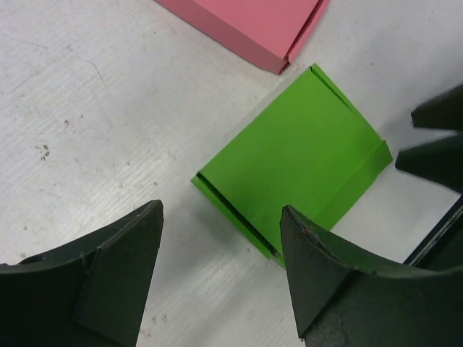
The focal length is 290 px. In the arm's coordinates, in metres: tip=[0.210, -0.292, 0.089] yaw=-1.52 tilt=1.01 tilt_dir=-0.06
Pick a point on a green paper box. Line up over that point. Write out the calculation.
Green paper box: pixel (309, 155)
Spot straight below the gripper: (208, 209)
Gap right in the image ≈ 0.072 m
Gap up in the image ≈ 0.041 m
Image right, in the arm's axes = (cos(yaw), sin(yaw)) = (cos(-1.52), sin(-1.52)) = (0.051, -0.999)
Image up, in the arm's axes = (-sin(yaw), cos(yaw)) = (0.999, 0.051)
Move = gap right · image right + gap up · image up = 0.072 · (0.051, -0.999) + 0.041 · (0.999, 0.051) = (0.045, -0.070) m
New position = tip + move = (0.210, -0.292) + (0.045, -0.070) = (0.255, -0.362) m
Distance to move = √(0.045² + (-0.070)²) = 0.083 m
Lined up before moving (within 0.02 m)? 0.083 ≥ 0.02, so no
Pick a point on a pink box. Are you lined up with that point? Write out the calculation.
Pink box: pixel (265, 32)
Spot straight below the gripper: (208, 209)
Gap right in the image ≈ 0.039 m
Gap up in the image ≈ 0.134 m
Image right, in the arm's axes = (cos(yaw), sin(yaw)) = (cos(-1.52), sin(-1.52)) = (0.051, -0.999)
Image up, in the arm's axes = (-sin(yaw), cos(yaw)) = (0.999, 0.051)
Move = gap right · image right + gap up · image up = 0.039 · (0.051, -0.999) + 0.134 · (0.999, 0.051) = (0.136, -0.032) m
New position = tip + move = (0.210, -0.292) + (0.136, -0.032) = (0.346, -0.324) m
Distance to move = √(0.136² + (-0.032)²) = 0.140 m
Lined up (within 0.02 m)? 0.140 ≥ 0.02, so no
